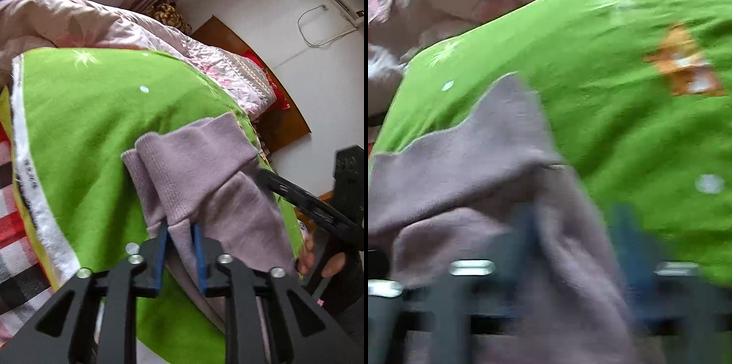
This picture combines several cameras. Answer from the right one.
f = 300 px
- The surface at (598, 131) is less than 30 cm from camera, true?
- yes
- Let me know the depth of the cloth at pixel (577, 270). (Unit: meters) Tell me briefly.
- Seen from the camera, the cloth at pixel (577, 270) lies at a depth of 0.12 m.
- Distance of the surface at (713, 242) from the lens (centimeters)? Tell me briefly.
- The camera sees the surface at (713, 242) at a depth of 12 cm.
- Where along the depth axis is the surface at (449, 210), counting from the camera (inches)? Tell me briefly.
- Seen from the camera, the surface at (449, 210) lies at a depth of 6 in.
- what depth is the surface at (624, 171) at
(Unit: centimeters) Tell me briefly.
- The surface at (624, 171) appears at a camera distance of 14 cm.
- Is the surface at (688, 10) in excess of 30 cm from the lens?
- no
